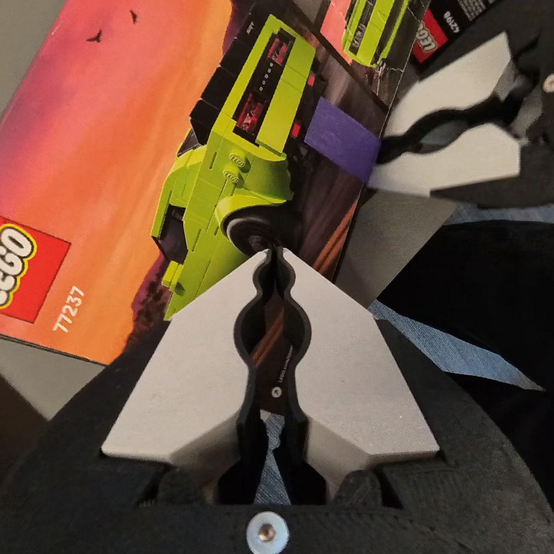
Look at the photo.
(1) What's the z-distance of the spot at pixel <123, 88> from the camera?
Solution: I'd estimate 0.137 m.
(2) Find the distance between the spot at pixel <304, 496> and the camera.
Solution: Roughly 0.273 m from the viewpoint.
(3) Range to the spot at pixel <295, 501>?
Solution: It's roughly 0.283 m from the lens.
